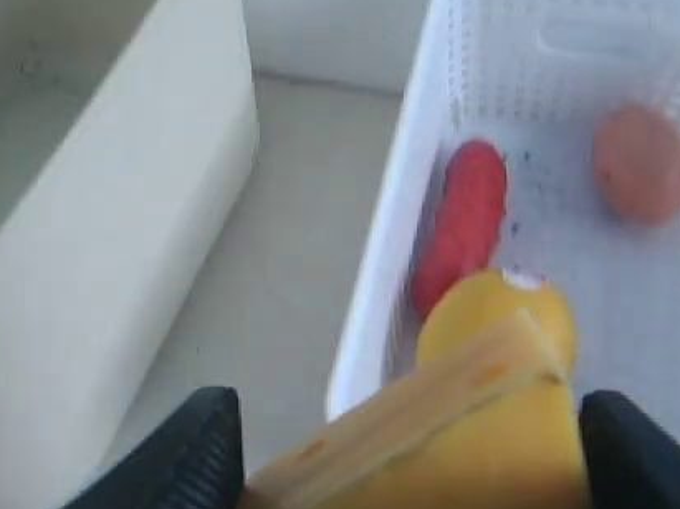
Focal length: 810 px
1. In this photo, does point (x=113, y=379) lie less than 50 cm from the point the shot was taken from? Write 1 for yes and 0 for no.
1
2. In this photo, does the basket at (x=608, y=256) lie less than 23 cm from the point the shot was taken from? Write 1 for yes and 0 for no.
0
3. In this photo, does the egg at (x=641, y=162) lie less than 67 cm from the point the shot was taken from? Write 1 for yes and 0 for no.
1
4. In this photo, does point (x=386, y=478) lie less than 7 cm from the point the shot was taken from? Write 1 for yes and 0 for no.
0
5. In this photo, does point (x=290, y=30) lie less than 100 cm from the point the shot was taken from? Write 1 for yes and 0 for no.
1
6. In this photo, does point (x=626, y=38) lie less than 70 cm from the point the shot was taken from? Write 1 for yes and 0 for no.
1
